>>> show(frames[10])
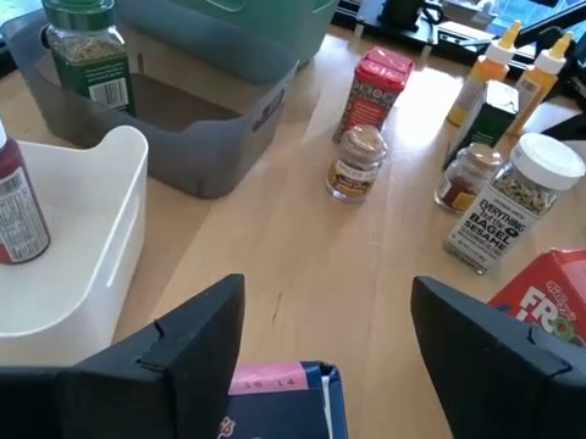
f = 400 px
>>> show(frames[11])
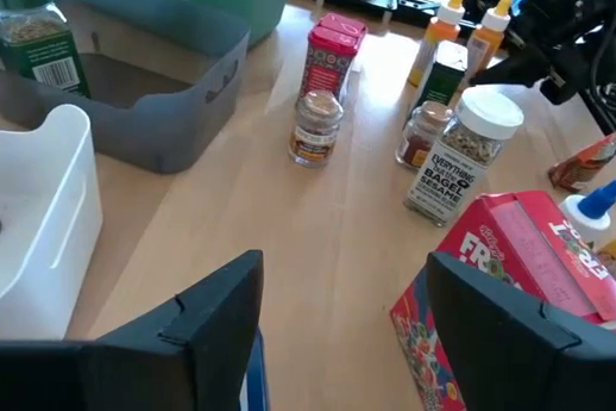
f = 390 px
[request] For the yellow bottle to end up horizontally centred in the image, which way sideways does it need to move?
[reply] left
